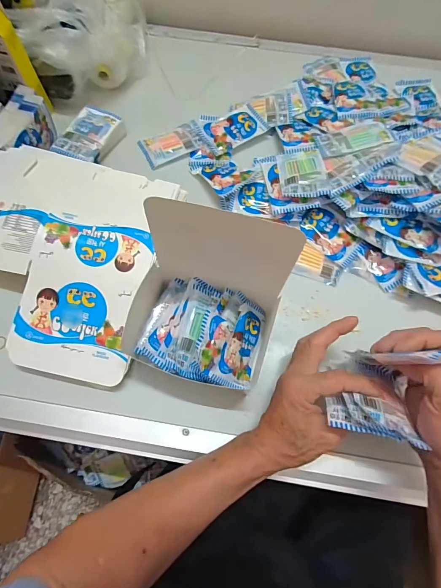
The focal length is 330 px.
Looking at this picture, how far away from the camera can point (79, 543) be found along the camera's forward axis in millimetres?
287

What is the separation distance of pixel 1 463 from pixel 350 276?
2.982ft

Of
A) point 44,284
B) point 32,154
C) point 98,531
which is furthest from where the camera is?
point 32,154

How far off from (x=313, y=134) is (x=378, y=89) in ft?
0.577

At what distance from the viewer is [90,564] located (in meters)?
0.277

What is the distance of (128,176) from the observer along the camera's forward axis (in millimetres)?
432

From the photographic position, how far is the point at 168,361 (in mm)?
376

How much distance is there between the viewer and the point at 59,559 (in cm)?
27.6

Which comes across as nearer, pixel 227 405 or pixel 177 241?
pixel 177 241

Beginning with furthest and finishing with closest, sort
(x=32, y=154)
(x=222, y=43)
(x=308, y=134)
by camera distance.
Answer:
1. (x=222, y=43)
2. (x=308, y=134)
3. (x=32, y=154)

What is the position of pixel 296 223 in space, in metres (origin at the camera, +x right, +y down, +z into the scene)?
(0.107, -0.099, 0.469)

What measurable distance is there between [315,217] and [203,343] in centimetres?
25.3

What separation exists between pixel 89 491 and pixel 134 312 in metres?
0.420

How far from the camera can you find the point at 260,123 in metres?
0.536

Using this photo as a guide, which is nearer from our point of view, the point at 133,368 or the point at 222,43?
the point at 133,368

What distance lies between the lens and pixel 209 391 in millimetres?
411

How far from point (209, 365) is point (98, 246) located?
19.4cm

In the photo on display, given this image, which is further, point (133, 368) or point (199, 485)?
point (133, 368)

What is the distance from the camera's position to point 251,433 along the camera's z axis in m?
0.344

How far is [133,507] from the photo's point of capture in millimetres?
310

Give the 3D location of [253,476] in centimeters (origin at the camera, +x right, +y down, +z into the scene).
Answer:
(3.2, 17.6, 32.3)

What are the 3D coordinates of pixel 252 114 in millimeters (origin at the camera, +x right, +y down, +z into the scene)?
(52, -290, 542)

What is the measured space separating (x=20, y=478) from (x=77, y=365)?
2.338 feet
